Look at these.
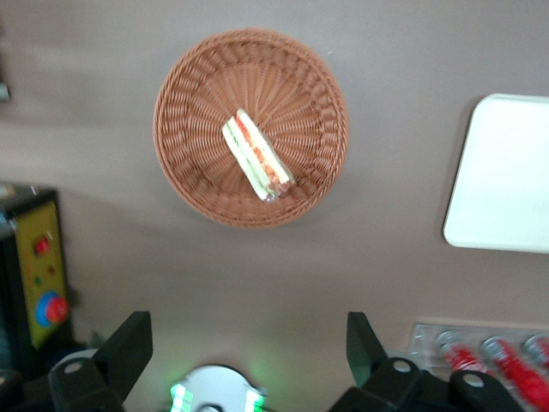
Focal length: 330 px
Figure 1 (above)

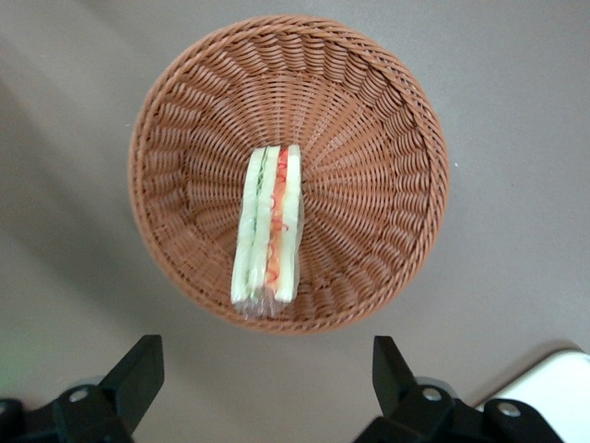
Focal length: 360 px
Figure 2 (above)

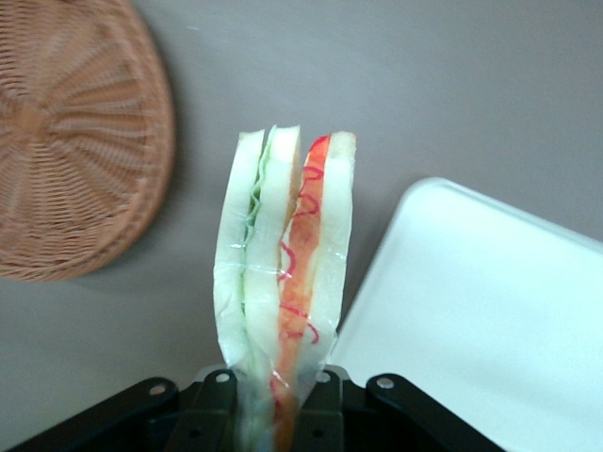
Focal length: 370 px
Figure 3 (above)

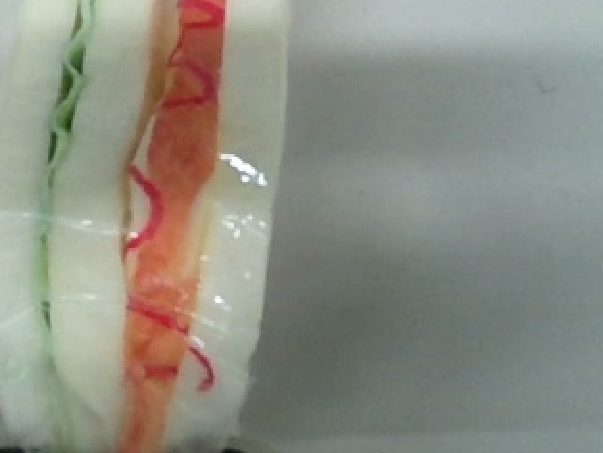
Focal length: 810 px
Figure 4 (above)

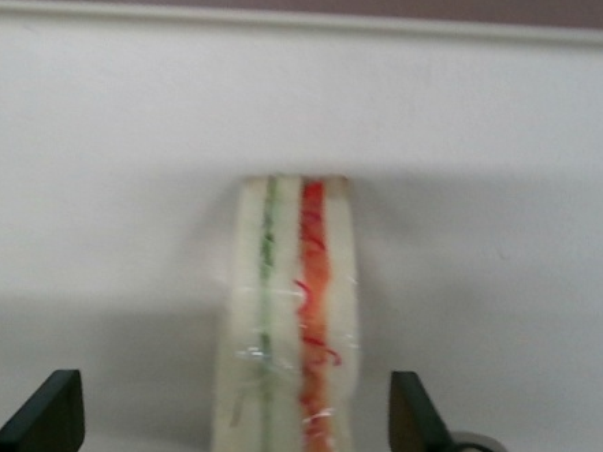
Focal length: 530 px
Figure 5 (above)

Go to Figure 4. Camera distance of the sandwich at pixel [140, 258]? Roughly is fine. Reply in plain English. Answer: I'd estimate 13 cm.
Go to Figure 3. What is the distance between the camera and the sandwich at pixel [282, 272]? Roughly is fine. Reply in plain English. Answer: Somewhere near 13 cm.
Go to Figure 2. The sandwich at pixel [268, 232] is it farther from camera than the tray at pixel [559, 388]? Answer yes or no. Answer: No.
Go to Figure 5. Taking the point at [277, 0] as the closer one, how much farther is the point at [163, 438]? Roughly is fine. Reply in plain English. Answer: By about 5 cm.
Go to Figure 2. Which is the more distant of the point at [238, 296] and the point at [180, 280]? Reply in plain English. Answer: It would be the point at [180, 280].
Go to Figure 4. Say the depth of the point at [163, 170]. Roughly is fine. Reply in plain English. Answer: I'd say 13 cm.
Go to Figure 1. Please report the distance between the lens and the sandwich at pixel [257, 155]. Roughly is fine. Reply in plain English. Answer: Close to 47 cm.
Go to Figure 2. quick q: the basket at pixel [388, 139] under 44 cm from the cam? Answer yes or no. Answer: Yes.
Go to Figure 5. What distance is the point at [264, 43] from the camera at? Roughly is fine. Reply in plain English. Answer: It's roughly 24 cm from the lens.
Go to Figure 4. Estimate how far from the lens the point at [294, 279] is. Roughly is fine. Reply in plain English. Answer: The point at [294, 279] sits about 25 cm away.
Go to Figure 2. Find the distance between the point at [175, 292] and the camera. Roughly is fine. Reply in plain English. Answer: Depth: 42 cm.
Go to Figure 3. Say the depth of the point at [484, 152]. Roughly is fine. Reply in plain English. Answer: The camera is 35 cm from the point at [484, 152].
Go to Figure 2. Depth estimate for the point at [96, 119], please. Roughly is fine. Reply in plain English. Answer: Depth: 37 cm.
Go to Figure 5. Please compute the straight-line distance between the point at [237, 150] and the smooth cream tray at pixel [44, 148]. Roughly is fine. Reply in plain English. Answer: Around 9 cm.
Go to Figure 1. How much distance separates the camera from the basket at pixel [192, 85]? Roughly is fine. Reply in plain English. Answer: I'd estimate 50 cm.
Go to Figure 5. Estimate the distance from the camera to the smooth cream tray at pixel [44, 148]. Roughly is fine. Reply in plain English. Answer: Roughly 24 cm from the viewpoint.
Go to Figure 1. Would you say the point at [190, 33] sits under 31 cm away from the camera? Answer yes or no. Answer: No.
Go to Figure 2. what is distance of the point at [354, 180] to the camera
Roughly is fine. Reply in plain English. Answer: It's 35 cm away.
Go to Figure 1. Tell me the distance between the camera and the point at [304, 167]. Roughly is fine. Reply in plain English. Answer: Around 55 cm.
